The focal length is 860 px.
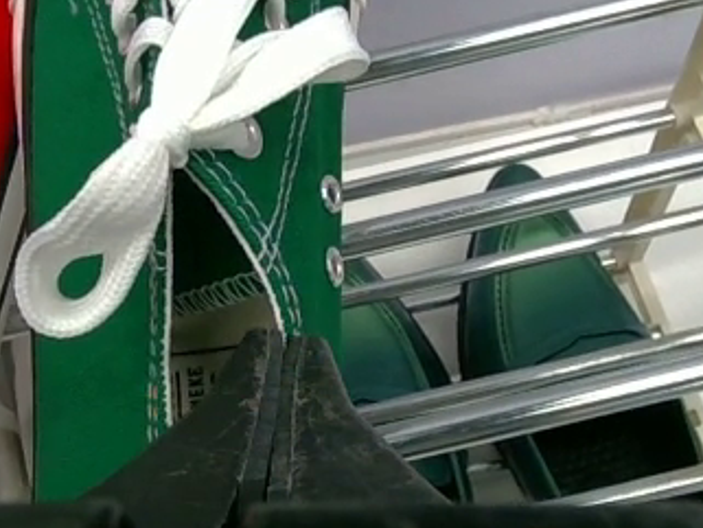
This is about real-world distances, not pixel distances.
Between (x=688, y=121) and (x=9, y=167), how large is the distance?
336 millimetres

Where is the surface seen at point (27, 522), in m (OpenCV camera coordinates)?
(-0.014, 0.011, 0.037)

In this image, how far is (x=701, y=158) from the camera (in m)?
0.235

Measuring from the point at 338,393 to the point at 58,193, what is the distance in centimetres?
9.2

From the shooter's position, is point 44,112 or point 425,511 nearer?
point 425,511

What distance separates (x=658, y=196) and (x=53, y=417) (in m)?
0.410

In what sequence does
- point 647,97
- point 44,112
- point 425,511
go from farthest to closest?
point 647,97
point 44,112
point 425,511

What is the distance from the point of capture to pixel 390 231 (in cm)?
24.2

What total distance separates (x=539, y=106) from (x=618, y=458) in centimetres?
31.9

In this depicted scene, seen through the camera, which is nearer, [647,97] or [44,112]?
[44,112]

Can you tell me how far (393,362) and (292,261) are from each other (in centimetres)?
34.4

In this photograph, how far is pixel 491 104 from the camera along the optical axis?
0.662 meters

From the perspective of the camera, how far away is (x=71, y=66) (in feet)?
0.581

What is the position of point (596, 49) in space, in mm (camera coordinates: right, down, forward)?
(178, -157, 627)

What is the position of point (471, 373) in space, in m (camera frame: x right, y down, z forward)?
(0.074, 0.068, 0.538)

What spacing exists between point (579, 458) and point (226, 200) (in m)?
0.343

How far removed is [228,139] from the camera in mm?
158

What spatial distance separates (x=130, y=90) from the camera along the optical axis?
0.174m

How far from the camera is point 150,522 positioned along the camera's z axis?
0.070 metres

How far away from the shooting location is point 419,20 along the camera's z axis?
1.848 feet

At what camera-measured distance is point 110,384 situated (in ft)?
0.540

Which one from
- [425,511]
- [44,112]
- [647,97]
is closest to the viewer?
[425,511]

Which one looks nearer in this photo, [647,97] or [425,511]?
[425,511]
